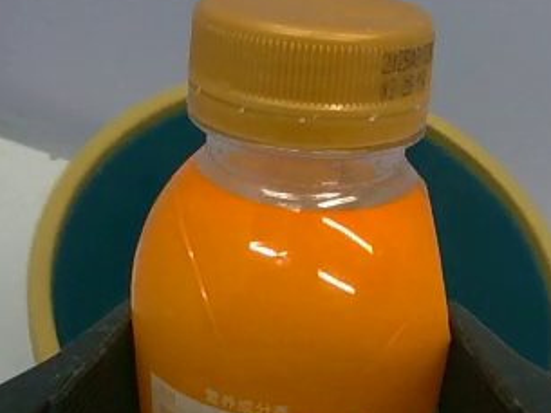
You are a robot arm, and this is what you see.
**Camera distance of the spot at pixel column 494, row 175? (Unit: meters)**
0.361

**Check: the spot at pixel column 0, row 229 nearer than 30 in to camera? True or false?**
True.

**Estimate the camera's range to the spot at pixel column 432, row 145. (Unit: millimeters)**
375

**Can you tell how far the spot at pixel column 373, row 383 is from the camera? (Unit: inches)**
4.4

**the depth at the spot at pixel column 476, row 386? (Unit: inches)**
3.8

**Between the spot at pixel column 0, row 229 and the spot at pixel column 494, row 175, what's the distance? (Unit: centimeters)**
43.0

